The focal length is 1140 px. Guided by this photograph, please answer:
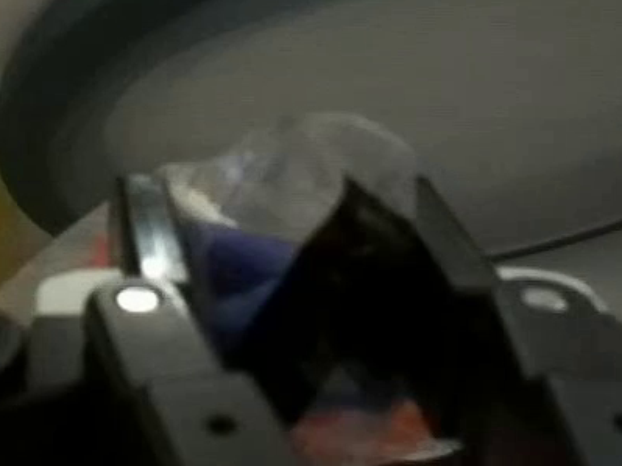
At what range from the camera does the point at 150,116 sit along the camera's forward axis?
33.7 cm

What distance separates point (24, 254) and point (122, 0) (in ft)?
0.506

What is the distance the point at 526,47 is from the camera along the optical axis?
1.100 feet

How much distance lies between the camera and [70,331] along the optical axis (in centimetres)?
12.8

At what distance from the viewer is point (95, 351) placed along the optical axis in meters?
0.119

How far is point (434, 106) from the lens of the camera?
367 mm

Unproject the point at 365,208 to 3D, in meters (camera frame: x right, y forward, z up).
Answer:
(0.007, 0.159, 0.004)

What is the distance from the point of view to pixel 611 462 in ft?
0.336

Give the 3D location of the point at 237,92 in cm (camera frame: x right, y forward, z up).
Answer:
(-2.1, 33.4, 4.1)

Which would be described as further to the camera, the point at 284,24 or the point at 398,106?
the point at 398,106

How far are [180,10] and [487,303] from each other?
0.163 meters

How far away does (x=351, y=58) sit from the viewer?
0.323 meters

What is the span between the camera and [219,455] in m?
0.096

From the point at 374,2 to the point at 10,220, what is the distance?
0.166 metres

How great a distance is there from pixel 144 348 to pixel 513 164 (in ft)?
1.061
